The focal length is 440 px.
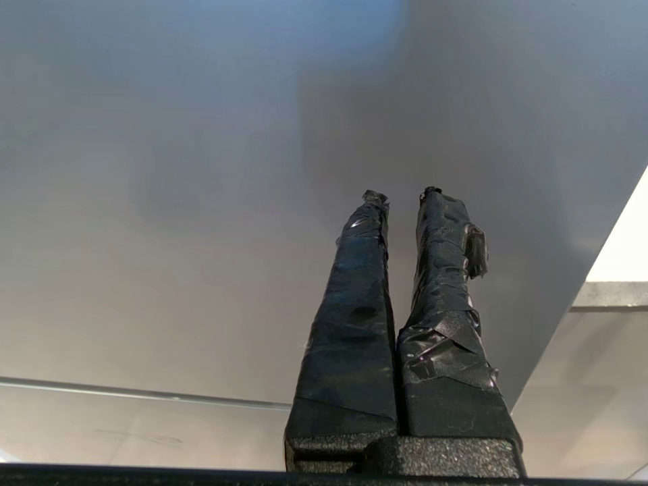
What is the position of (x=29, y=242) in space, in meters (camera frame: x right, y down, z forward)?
(-0.169, 0.000, 0.258)

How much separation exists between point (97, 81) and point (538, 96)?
0.174 metres

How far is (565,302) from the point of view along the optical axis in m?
0.243

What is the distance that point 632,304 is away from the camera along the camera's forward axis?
1.353 ft

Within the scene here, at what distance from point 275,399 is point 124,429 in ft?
0.668

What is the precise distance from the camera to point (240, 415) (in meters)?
0.408

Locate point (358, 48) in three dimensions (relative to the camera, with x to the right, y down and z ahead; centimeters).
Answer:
(1.3, -7.0, 15.9)

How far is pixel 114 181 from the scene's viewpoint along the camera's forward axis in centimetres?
21.8

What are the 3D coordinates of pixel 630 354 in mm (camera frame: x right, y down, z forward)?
(350, 127, 483)

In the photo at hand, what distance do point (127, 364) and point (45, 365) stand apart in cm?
8.0

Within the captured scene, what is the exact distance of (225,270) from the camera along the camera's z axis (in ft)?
0.839

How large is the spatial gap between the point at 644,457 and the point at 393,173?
82.7 centimetres

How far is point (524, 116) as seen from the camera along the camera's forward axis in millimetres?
169

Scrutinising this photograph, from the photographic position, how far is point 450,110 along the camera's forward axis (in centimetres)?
17.1

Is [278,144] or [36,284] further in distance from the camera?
[36,284]

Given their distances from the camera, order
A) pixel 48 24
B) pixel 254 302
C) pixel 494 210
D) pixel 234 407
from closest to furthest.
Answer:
1. pixel 48 24
2. pixel 494 210
3. pixel 254 302
4. pixel 234 407

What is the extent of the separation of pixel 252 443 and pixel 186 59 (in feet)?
1.323

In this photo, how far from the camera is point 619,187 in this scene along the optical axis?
7.35 inches

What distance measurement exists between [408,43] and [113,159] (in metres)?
0.142

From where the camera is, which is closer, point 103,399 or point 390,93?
point 390,93

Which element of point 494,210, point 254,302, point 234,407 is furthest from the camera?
point 234,407

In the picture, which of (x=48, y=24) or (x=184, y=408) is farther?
(x=184, y=408)

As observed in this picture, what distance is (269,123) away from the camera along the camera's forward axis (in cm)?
18.5
